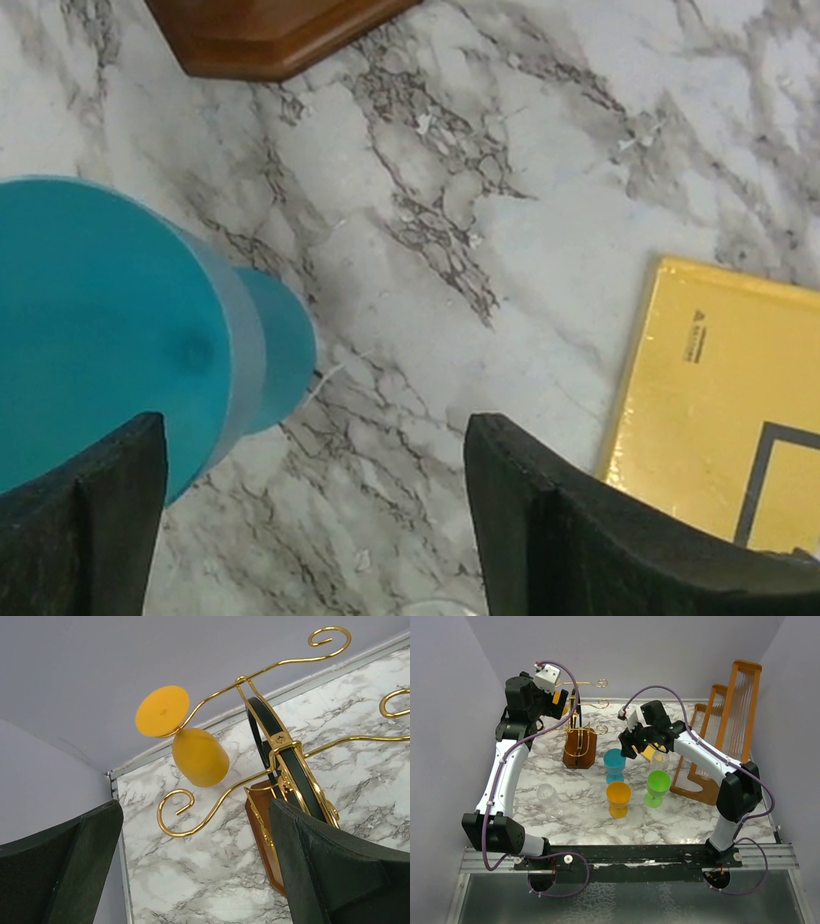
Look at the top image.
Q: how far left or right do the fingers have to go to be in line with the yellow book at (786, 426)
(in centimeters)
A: 18.3 cm to the right.
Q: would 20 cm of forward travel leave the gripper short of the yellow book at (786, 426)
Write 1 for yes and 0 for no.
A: 0
